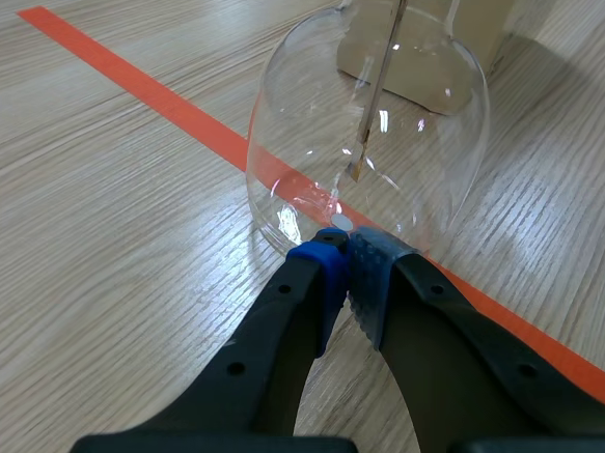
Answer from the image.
Comparing the surface at (375,374) with the surface at (464,277), the nearer to the camera is the surface at (375,374).
The surface at (529,307) lies at roughly 18.1 cm from the camera.
The range from the camera to the surface at (557,305) is 18.2 cm.
From the look of it, the surface at (76,284) is 17.2 cm from the camera.
